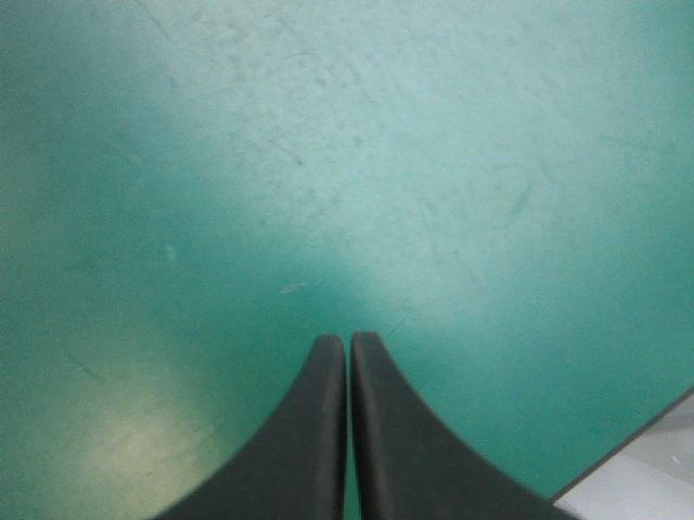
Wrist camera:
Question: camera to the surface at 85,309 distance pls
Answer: 21.5 centimeters.

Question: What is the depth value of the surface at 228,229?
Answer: 22.0 centimeters.

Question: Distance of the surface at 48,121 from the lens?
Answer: 22.1 centimeters.

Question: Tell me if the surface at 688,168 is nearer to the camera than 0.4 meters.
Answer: Yes.

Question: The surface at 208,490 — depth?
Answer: 6.5 centimeters.

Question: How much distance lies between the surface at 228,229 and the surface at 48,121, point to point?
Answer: 8.6 centimeters.

